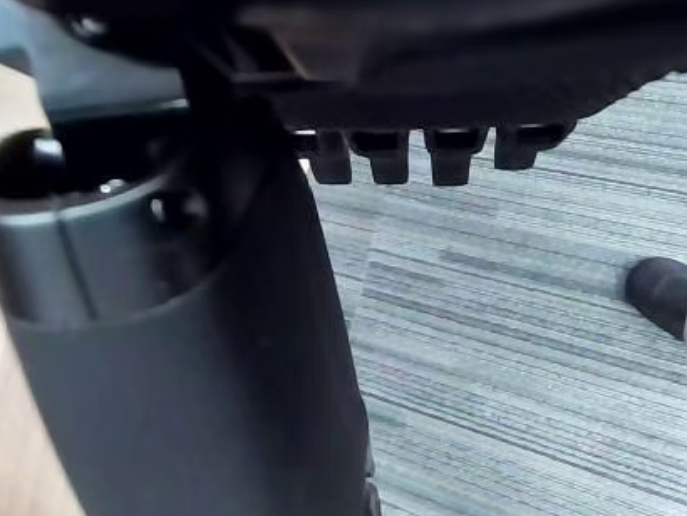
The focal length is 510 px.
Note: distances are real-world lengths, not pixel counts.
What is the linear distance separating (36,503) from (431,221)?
635 millimetres

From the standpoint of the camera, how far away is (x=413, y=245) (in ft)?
2.048

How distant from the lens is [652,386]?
511mm

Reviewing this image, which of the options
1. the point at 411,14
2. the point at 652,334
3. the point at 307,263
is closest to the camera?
the point at 411,14

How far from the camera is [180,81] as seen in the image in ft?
0.171

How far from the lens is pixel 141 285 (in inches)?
2.07

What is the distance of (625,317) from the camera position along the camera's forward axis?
0.527 m

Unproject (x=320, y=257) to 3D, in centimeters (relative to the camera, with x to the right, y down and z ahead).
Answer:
(-0.3, 0.0, 7.5)

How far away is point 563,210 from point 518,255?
7.3cm

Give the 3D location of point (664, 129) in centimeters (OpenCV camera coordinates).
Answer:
(35.4, -14.2, 52.6)

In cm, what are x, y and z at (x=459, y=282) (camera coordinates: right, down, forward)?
(14.1, 2.9, 59.8)

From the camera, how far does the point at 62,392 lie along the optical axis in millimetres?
57

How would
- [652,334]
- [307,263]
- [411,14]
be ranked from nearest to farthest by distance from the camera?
[411,14] < [307,263] < [652,334]

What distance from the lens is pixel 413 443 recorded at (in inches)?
23.80

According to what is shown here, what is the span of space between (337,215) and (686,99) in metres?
0.426

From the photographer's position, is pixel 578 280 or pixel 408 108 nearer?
pixel 408 108

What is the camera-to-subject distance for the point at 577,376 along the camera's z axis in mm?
541

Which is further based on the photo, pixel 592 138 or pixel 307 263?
pixel 592 138

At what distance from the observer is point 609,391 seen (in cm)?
52.7

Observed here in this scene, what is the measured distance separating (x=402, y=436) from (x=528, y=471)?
15.0cm

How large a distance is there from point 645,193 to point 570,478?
327 millimetres

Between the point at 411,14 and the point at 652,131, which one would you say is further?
the point at 652,131

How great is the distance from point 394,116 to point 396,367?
0.576 meters
